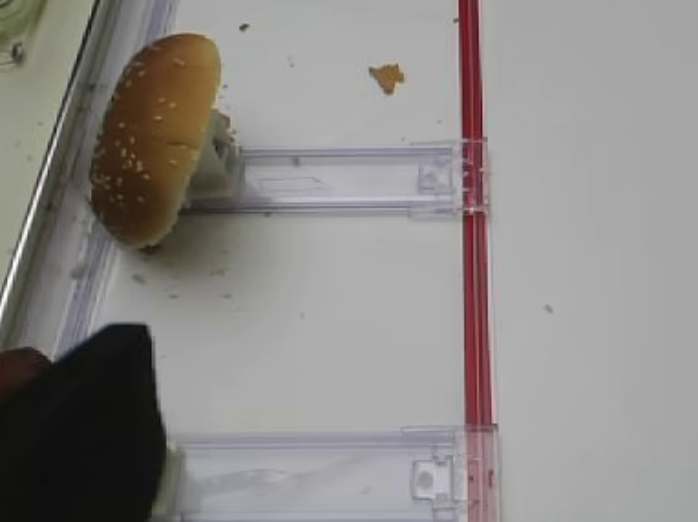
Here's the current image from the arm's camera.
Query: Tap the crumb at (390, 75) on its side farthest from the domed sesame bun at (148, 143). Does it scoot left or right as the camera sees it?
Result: Left.
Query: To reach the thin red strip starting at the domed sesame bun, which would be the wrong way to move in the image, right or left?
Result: Left.
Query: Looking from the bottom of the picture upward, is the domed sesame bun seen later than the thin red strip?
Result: Yes.
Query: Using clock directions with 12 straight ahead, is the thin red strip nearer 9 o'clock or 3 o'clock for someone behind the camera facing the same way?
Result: 3 o'clock.
